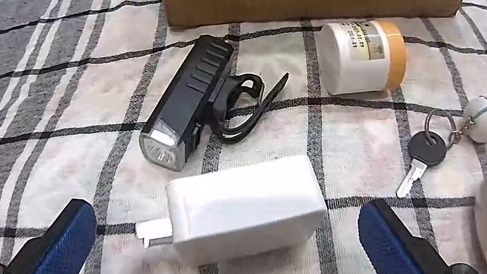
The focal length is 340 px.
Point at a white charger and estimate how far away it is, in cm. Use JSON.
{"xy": [245, 209], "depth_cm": 10.7}
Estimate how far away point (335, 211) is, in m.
0.148
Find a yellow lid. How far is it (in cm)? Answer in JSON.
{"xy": [394, 55], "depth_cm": 16.0}
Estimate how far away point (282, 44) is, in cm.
21.5
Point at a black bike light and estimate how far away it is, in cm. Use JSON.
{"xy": [189, 100], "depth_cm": 15.9}
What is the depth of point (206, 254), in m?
0.119
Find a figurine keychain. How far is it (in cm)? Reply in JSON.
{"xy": [460, 129], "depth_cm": 16.4}
